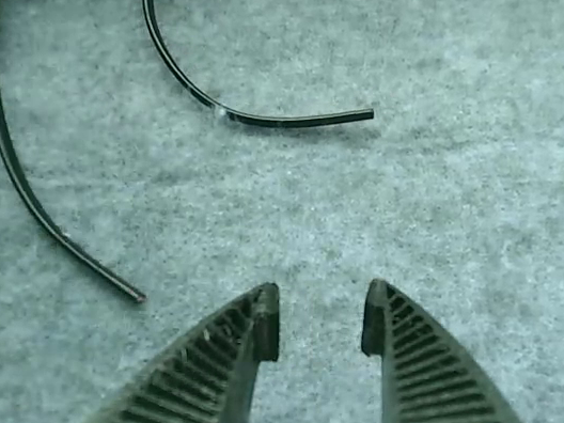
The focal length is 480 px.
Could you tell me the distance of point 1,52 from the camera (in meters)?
0.206

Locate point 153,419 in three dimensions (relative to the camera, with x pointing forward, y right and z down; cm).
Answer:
(7.9, -2.1, 3.3)

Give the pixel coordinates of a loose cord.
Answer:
(241, 114)

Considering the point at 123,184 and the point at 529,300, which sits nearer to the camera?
the point at 529,300

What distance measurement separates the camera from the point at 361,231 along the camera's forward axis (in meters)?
0.161

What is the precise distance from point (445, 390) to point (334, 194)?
3.50 inches

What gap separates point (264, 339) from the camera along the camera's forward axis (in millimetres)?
107

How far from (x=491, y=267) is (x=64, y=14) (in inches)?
7.82

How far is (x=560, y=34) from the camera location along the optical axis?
7.33 inches

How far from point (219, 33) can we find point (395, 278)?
0.123 meters

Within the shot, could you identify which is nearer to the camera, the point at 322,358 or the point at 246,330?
the point at 246,330

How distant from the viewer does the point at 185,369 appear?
0.296 ft

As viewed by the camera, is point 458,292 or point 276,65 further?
point 276,65

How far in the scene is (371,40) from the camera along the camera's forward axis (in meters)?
0.193

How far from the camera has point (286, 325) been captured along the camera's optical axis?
15.2 centimetres

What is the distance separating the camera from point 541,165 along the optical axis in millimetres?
165

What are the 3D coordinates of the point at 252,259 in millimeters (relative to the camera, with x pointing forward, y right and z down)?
(161, -10, 16)
